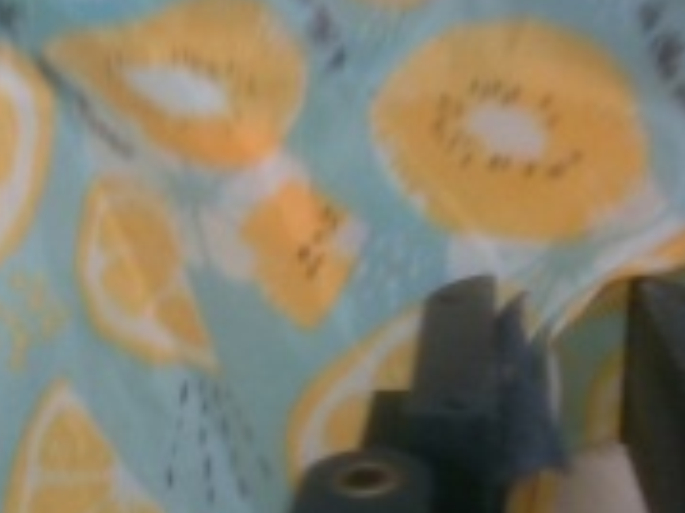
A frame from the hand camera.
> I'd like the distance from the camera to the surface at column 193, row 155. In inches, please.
Looks like 6.8 inches.
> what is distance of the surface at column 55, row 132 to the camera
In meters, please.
It's roughly 0.178 meters from the lens.
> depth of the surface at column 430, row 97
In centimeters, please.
Maybe 16.4 centimeters.
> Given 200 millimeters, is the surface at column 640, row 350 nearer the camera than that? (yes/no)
yes
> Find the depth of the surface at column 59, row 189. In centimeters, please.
Estimated at 17.4 centimeters.
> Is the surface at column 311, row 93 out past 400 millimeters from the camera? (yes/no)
no
